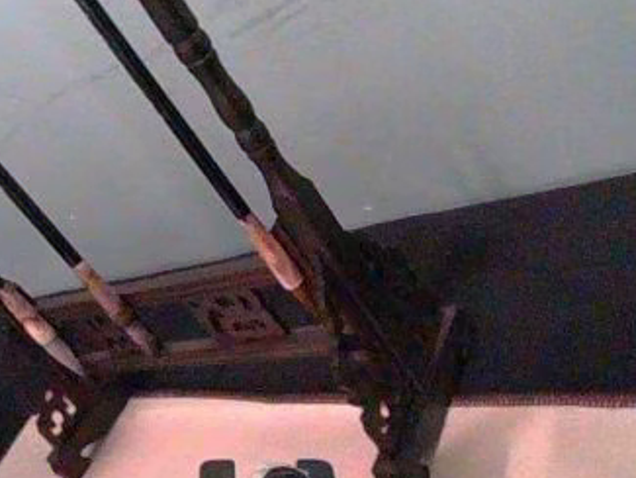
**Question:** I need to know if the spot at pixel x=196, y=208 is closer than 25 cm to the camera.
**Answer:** no

